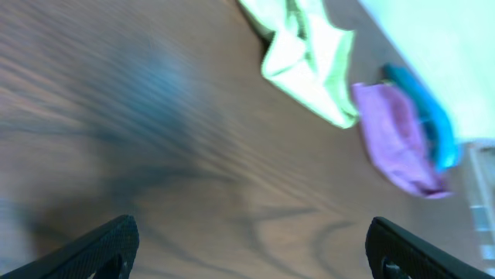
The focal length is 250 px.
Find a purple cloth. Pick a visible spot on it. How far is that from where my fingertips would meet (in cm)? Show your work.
Where the fingertips would meet: at (246, 229), depth ≈ 9.5 cm
Purple cloth: at (390, 126), depth ≈ 47.3 cm
Forward = object depth − fingertip depth = 47.3 − 9.5 = 37.8 cm
Right of the fingertips ≈ 26.9 cm
Down from the fingertips ≈ -5.9 cm
Total distance = √(forward² + right² + down²) = √(37.8² + 26.9² + (-5.9)²) = 46.8 cm
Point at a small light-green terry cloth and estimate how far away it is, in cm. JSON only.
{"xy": [306, 57], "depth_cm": 32.9}
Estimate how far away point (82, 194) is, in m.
0.151
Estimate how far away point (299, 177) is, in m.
0.285
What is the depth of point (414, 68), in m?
0.799
